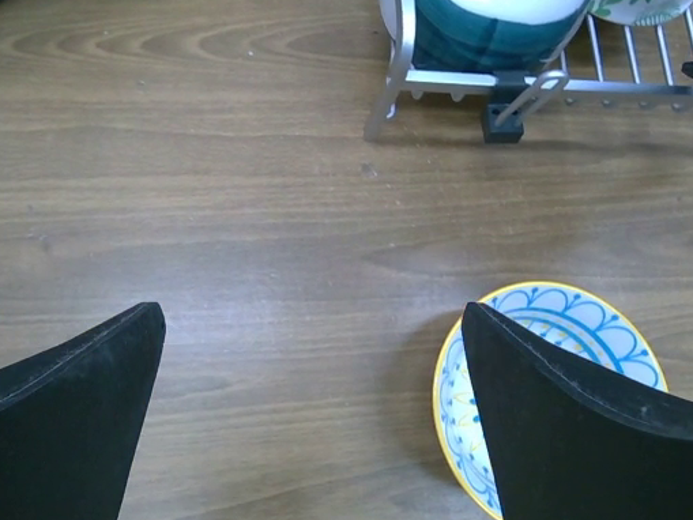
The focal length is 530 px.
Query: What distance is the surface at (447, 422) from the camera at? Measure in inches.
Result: 10.3
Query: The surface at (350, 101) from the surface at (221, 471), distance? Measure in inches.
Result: 9.2
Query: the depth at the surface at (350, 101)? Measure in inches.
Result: 13.5
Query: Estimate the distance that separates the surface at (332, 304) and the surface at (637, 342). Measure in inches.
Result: 6.4
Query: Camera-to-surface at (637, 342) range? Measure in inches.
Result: 10.8
